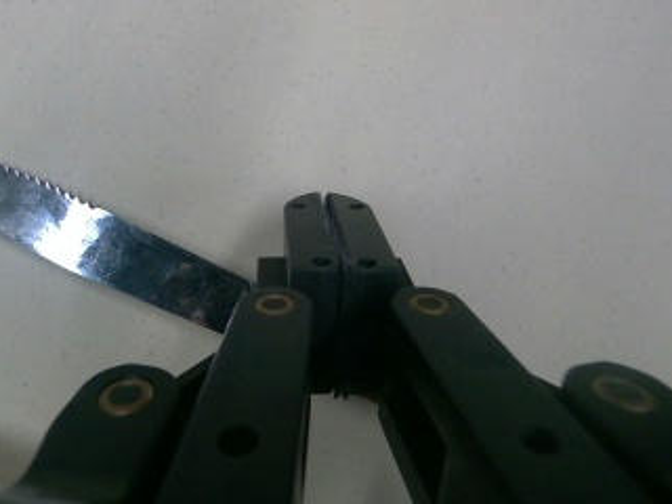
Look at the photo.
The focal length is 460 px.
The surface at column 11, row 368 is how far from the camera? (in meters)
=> 0.094 meters
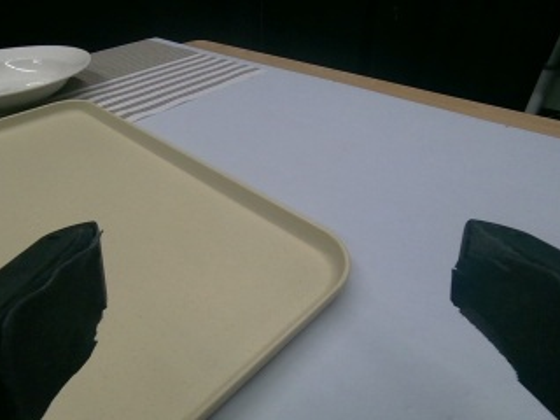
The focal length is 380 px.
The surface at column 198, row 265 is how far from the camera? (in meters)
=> 0.224 meters
